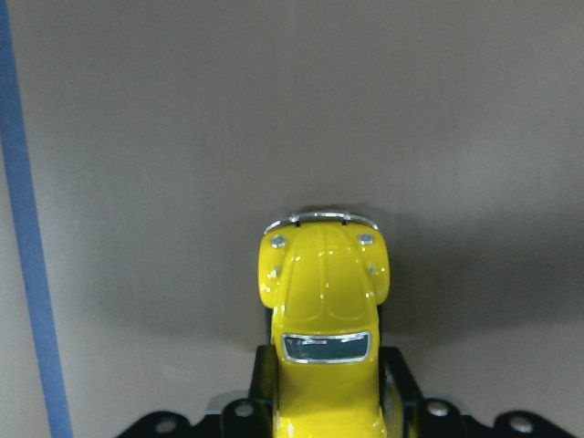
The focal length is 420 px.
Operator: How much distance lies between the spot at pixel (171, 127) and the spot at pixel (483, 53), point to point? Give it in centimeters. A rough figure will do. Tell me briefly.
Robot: That's roughly 12 centimeters.
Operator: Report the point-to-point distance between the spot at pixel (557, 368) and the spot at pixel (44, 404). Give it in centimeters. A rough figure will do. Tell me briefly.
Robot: That's roughly 22 centimeters.
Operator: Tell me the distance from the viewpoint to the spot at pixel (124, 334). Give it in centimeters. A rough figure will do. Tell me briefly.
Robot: Depth: 18 centimeters.
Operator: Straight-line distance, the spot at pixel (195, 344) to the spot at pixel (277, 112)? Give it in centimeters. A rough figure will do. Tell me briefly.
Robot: It comes to 10 centimeters.
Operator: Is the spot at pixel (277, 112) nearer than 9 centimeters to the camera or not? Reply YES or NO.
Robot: NO.
